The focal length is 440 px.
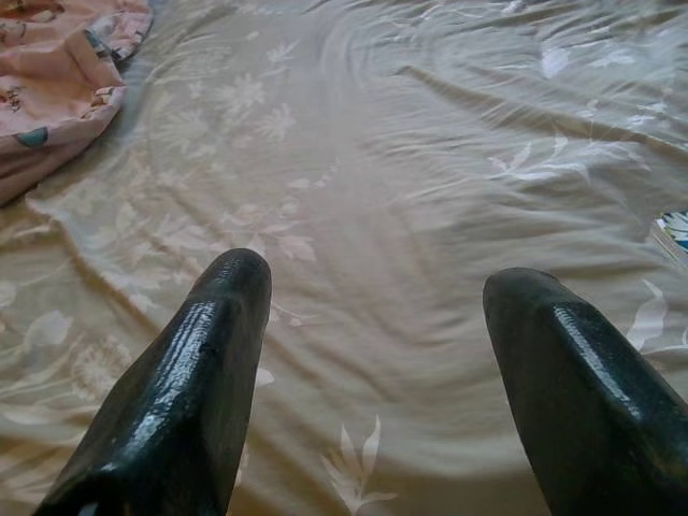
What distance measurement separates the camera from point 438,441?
296 mm

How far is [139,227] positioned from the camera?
18.35 inches

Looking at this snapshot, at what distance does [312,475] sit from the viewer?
296mm

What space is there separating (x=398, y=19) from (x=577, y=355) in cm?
69.6

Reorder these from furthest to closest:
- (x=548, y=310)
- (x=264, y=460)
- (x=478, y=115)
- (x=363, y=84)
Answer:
1. (x=363, y=84)
2. (x=478, y=115)
3. (x=264, y=460)
4. (x=548, y=310)

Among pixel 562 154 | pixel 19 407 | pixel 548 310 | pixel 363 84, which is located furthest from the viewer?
pixel 363 84

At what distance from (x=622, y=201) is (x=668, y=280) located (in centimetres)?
8.2

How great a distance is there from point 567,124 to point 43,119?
663 millimetres

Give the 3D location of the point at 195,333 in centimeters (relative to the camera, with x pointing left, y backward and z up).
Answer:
(2.3, -6.6, -1.2)

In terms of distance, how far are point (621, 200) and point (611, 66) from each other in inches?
9.00

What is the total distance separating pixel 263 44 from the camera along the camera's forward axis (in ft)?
2.189

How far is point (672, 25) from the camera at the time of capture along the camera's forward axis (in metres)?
0.538

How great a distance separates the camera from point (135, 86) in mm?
644

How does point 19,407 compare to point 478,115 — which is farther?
point 478,115

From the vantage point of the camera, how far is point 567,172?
40.5 cm

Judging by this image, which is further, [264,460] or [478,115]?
[478,115]

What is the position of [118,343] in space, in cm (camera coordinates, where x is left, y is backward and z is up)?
(19.8, -37.7, -7.4)

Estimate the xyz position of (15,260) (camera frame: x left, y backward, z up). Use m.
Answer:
(0.352, -0.460, -0.002)

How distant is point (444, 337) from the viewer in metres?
0.337

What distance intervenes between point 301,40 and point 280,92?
133mm

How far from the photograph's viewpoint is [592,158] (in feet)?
1.340

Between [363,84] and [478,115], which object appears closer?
[478,115]

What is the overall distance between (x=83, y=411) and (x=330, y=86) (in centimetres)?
45.9
